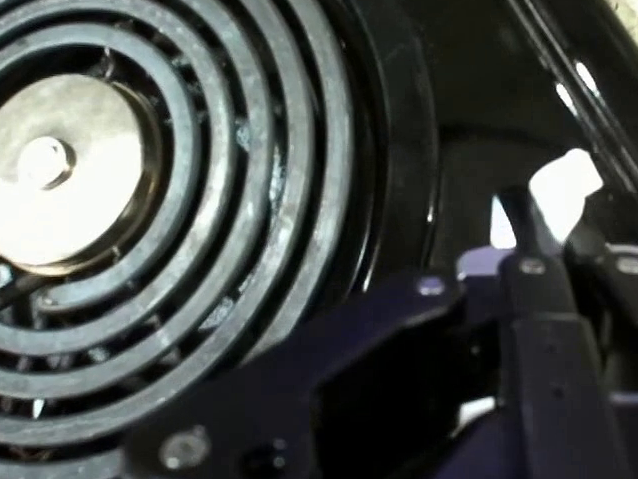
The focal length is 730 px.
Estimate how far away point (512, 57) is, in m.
0.212
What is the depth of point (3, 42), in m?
0.254
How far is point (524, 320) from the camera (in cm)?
10.6
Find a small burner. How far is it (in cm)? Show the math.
Position in the image: (60, 180)
Opposite edges: (27, 269), (98, 79)
Size in the image = √((98 − 27)² + (269 − 79)²) = 203 px
Actual size ≈ 6.3 cm
Depth = focal length × actual size / size in the image = 730 × 6.3 / 203 = 22.7 cm
